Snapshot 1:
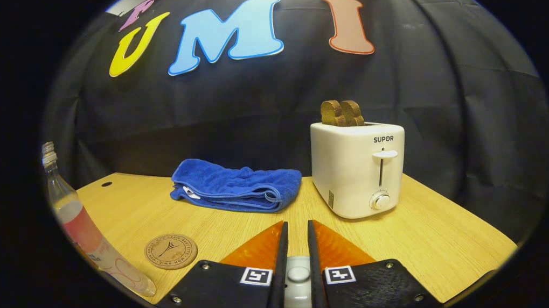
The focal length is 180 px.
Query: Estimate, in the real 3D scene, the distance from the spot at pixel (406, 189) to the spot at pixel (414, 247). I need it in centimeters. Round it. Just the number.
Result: 22
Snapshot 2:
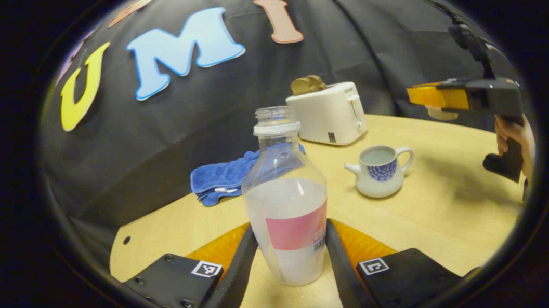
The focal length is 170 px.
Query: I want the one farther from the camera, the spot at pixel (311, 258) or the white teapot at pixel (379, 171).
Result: white teapot at pixel (379, 171)
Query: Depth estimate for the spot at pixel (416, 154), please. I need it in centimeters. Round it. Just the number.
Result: 27
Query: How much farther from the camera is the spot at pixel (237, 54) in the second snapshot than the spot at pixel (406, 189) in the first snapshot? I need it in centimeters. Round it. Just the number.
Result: 11
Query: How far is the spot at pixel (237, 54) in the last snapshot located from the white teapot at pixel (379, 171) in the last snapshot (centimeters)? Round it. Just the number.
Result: 51
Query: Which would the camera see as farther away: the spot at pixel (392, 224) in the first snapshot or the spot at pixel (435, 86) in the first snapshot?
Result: spot at pixel (435, 86) in the first snapshot
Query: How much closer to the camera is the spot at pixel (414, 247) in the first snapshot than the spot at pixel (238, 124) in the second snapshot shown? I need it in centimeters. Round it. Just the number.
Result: 34
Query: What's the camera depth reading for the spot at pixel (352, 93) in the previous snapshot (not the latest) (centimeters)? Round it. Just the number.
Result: 43
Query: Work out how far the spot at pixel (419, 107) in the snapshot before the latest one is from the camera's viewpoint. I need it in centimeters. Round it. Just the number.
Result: 37
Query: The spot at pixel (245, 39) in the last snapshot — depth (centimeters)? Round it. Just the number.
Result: 41
